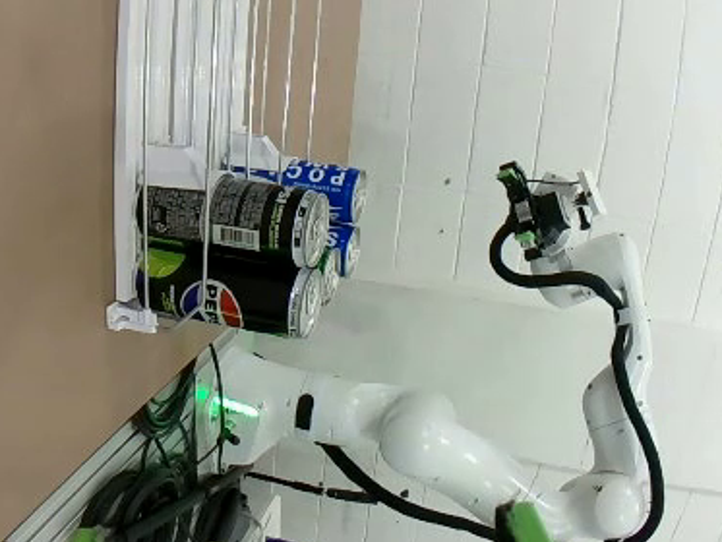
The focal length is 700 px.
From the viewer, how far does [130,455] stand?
2.870ft

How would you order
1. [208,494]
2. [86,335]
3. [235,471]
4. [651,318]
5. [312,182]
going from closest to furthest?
1. [86,335]
2. [312,182]
3. [208,494]
4. [235,471]
5. [651,318]

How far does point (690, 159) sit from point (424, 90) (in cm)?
82.4

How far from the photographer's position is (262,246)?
0.477 meters

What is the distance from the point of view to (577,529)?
993 mm

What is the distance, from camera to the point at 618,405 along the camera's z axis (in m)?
1.035

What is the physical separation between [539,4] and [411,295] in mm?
962

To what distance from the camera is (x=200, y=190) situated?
0.483 m

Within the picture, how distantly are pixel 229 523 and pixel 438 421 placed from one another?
457 millimetres

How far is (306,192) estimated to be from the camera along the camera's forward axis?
48.0 cm

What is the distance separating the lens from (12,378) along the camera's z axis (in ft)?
1.309

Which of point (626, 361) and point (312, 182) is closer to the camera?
point (312, 182)

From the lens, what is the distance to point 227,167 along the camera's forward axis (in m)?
0.649

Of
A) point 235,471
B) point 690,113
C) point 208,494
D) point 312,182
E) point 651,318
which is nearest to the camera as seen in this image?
point 312,182

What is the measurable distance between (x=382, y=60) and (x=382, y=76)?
4.7 centimetres

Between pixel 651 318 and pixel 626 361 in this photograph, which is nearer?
pixel 626 361

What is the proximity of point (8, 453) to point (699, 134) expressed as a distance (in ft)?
6.618

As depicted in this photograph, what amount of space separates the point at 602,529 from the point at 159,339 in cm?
74.4

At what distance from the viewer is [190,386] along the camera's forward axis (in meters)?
1.009

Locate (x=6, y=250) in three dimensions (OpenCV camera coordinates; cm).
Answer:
(-20.9, -1.4, 37.9)

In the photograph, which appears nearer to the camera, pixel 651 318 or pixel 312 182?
pixel 312 182

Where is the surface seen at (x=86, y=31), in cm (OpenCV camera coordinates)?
(-17.6, -15.8, 41.4)

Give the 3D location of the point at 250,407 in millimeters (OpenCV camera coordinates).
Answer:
(-172, 212, 1068)
